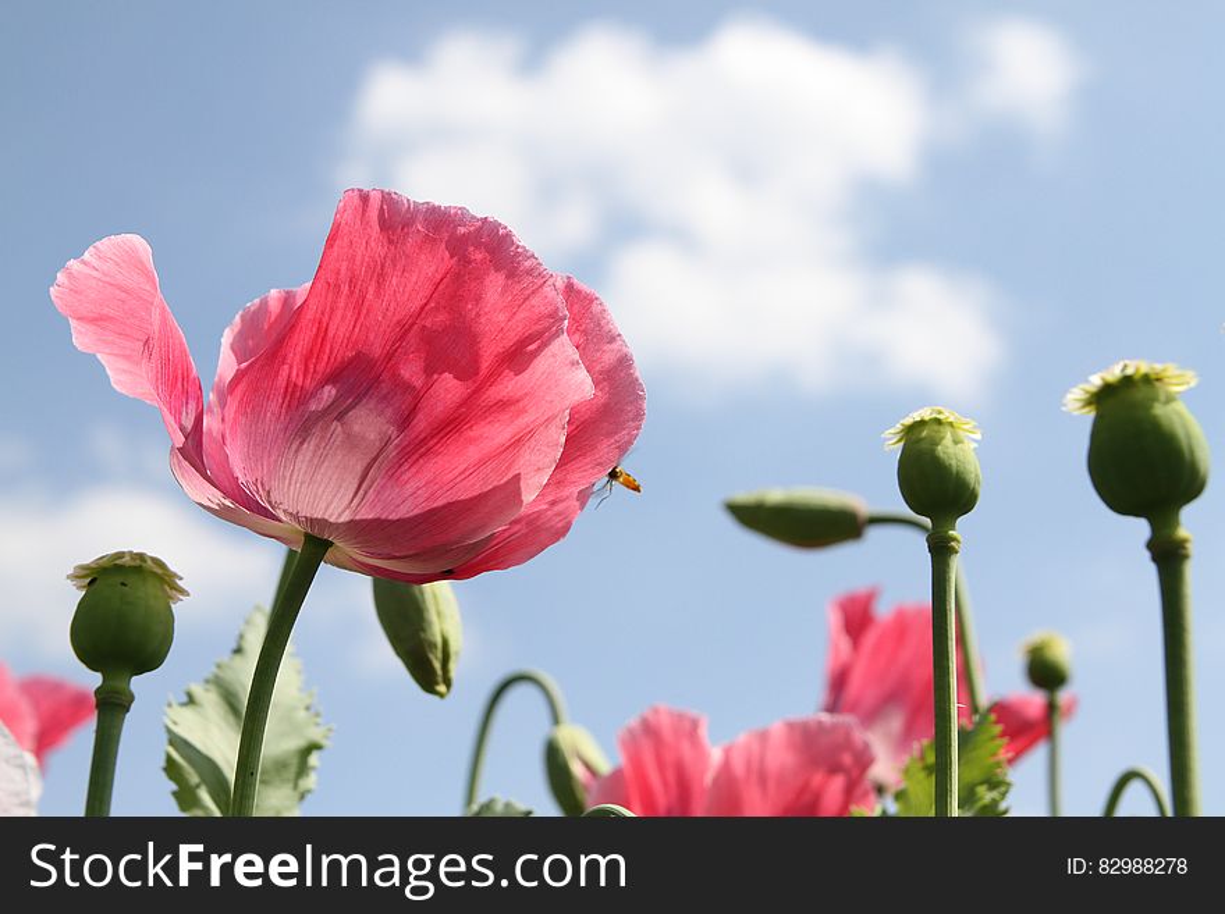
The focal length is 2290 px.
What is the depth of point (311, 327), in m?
0.421
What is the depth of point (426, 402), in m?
0.425
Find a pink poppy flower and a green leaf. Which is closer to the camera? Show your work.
Pink poppy flower: pixel (382, 391), depth ~ 42.3 cm
Green leaf: pixel (222, 729), depth ~ 54.6 cm
Depths: 42.3 < 54.6
Closer to the camera: pink poppy flower
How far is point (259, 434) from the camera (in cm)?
42.4
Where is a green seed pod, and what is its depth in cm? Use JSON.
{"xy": [1143, 440], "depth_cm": 42.2}
